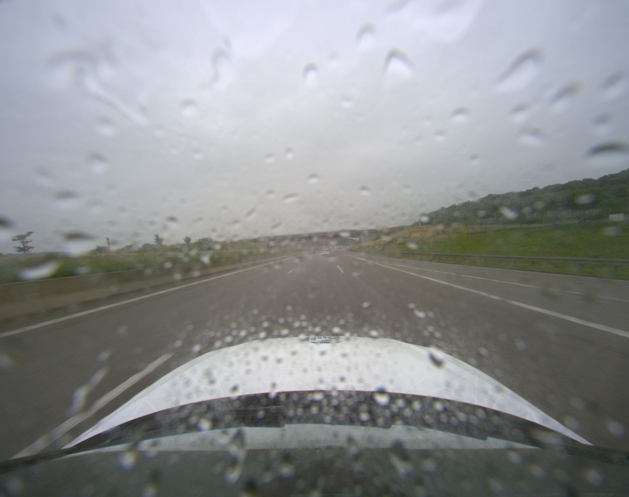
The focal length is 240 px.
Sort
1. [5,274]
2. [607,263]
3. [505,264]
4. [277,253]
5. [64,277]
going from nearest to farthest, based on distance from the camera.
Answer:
[5,274] → [64,277] → [607,263] → [505,264] → [277,253]

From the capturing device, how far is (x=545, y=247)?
717 inches

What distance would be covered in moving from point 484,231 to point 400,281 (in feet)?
79.0

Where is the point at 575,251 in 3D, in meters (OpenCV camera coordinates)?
(17.49, 0.32, 16.04)

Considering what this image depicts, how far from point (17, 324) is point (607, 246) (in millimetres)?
26455

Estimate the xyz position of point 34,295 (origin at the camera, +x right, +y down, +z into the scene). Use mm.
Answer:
(-7145, 1188, 5903)

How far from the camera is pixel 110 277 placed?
26.5 feet

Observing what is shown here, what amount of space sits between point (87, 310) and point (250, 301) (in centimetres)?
411

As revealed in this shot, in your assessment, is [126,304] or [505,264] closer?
[126,304]

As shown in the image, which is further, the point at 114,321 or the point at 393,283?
the point at 393,283

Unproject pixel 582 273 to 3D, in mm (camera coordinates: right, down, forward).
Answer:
(14045, 1382, 12522)

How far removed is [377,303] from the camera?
6339 mm

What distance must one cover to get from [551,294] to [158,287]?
14.1 metres

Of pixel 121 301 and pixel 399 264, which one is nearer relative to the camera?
pixel 121 301

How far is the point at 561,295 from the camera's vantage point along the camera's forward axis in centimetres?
712

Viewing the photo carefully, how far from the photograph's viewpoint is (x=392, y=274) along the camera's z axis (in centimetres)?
1329

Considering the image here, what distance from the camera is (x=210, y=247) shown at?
64.9 m

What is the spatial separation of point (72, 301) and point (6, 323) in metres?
1.55

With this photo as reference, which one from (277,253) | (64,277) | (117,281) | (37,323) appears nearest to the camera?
(37,323)

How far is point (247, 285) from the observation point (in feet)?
33.6

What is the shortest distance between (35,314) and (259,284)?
6.34 m

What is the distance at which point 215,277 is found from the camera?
13.3 m

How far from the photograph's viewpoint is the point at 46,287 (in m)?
6.19
